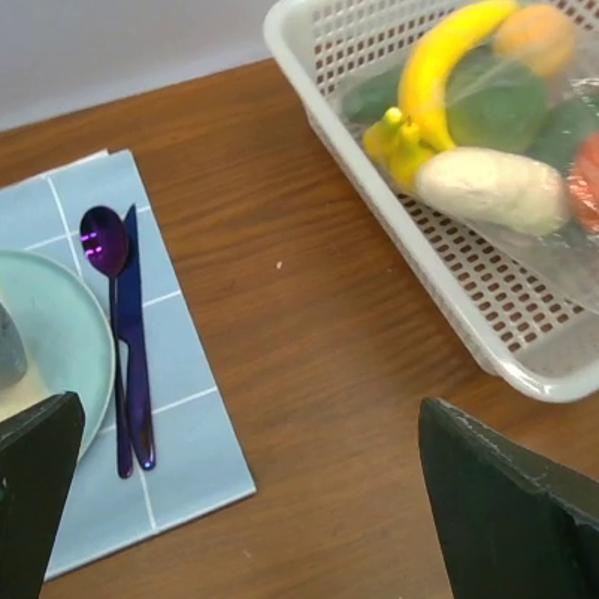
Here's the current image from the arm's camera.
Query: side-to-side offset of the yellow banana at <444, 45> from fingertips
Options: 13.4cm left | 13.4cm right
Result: 13.4cm right
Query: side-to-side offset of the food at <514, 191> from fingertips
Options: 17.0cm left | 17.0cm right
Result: 17.0cm right
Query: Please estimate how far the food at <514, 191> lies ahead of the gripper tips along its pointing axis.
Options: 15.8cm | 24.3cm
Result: 24.3cm
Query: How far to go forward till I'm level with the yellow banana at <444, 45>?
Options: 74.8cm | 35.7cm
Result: 35.7cm
